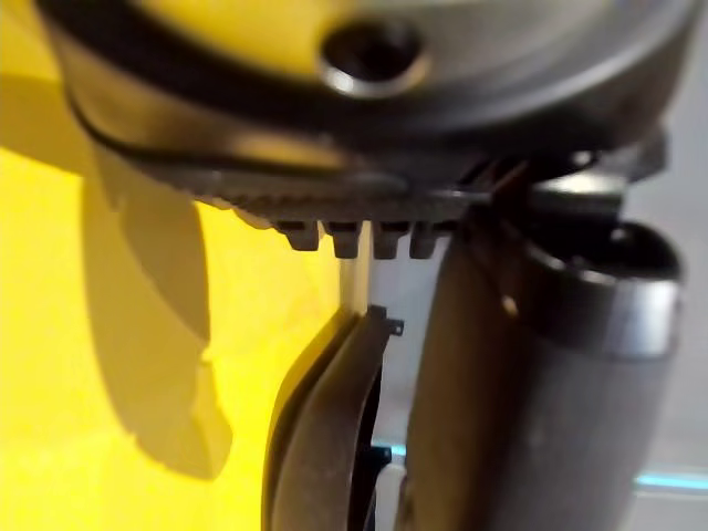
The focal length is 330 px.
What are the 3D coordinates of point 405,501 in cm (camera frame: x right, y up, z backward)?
(1.0, -5.9, -9.0)

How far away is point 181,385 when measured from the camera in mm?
97

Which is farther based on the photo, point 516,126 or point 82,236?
point 82,236

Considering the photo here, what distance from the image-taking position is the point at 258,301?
0.455 feet

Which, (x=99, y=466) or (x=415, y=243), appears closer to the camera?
(x=99, y=466)

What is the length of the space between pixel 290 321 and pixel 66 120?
12.5 cm

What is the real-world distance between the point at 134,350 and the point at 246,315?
0.050m

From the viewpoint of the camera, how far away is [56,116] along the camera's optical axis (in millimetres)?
61

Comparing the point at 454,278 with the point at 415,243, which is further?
the point at 415,243

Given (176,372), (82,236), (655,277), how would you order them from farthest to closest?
(176,372) > (82,236) > (655,277)

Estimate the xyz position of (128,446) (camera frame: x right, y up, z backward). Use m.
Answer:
(-0.059, -0.041, -0.082)

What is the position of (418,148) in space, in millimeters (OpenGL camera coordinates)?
(7, 19, -47)

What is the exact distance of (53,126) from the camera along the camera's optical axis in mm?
61

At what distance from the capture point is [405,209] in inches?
2.65

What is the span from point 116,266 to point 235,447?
8.9cm

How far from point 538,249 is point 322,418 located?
0.161m

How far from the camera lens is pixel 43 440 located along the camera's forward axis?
6.2 cm

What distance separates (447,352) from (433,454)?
23 millimetres

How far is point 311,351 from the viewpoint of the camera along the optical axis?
0.698 feet

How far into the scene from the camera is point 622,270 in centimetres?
4.3

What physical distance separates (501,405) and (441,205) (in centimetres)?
3.7

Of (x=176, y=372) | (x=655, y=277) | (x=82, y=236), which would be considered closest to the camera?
(x=655, y=277)

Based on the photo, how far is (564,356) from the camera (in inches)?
1.71
